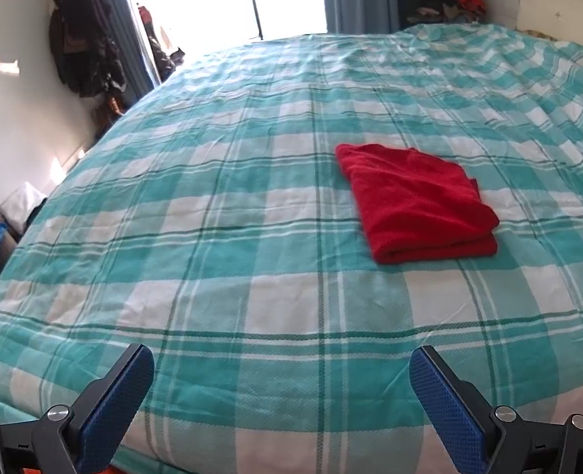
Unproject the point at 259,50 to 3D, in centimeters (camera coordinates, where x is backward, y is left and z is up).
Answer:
(-125.5, 13.9, 87.2)

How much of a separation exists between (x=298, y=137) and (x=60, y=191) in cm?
60.2

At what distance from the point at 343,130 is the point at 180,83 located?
811mm

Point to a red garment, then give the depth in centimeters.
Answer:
[419,203], 37.5 centimeters

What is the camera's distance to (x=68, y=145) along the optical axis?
1.878 m

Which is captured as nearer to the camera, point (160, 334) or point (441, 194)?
point (160, 334)

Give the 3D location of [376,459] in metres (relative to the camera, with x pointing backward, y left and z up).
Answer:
(-0.218, -0.079, -0.197)

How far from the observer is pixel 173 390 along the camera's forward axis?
0.264 meters

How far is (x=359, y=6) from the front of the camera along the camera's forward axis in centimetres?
171.8

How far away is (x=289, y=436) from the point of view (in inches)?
9.23

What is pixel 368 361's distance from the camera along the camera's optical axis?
269 mm

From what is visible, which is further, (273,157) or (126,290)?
(273,157)

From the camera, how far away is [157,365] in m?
0.285

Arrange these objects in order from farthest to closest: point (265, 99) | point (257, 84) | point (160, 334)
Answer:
1. point (257, 84)
2. point (265, 99)
3. point (160, 334)

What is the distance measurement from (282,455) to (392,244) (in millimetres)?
253

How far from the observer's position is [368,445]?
22.2 centimetres

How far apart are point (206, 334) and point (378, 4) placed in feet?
7.684

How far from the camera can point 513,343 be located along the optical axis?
0.824 feet
